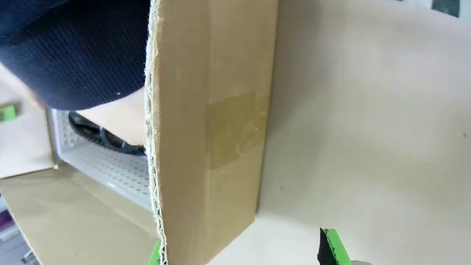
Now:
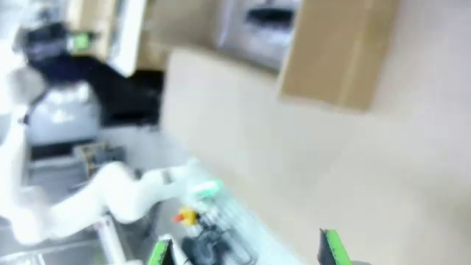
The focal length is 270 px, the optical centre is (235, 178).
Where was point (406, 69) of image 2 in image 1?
[299, 158]
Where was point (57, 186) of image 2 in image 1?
[9, 261]
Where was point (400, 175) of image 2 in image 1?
out of view
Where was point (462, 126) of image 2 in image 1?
[395, 227]
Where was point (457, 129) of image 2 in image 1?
[387, 232]
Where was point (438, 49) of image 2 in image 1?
[348, 117]
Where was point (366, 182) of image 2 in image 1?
out of view
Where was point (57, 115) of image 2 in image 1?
out of view
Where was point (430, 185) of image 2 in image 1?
out of view
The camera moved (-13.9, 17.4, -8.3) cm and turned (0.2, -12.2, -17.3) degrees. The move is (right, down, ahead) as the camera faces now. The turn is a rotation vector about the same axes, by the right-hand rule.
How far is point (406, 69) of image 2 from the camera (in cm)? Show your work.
Match in image 1: (299, 158)
Lens distortion: too large to triangulate
Estimated depth ≈ 32.9 cm
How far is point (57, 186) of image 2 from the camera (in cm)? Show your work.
Match in image 1: (9, 261)
Lens distortion: too large to triangulate
Estimated depth ≈ 390.5 cm
